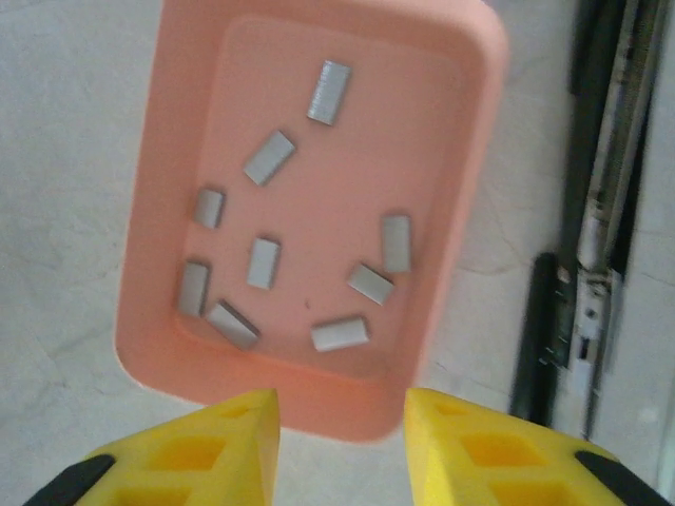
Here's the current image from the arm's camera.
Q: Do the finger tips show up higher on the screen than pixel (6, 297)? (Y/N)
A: N.
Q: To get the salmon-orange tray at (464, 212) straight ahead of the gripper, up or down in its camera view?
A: Up, in the camera frame.
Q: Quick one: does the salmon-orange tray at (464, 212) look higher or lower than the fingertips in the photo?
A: The salmon-orange tray at (464, 212) is higher in the photo.
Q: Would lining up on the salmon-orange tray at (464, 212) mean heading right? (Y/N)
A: Y.
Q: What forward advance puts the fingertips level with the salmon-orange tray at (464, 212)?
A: Approximately 3.2 inches.
